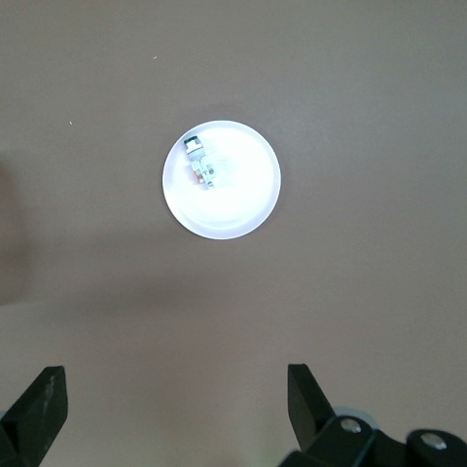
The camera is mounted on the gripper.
> I'm curious how wide the plate is.
About 185 mm.
> Report the depth value at the plate.
About 605 mm.
